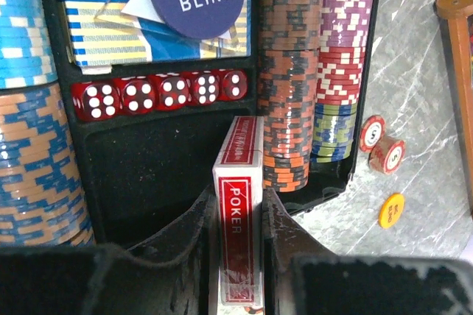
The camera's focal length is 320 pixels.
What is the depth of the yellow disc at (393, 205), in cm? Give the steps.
True size: about 4.9 cm
Edges: (383, 227), (400, 194)
Size in the image = sqrt((400 - 383)^2 + (227 - 194)^2) = 37 px
Depth = focal length * true size / size in the image = 320 * 4.9 / 37 = 42.4 cm
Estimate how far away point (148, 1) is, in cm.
13.6
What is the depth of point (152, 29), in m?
0.14
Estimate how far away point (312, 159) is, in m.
0.24
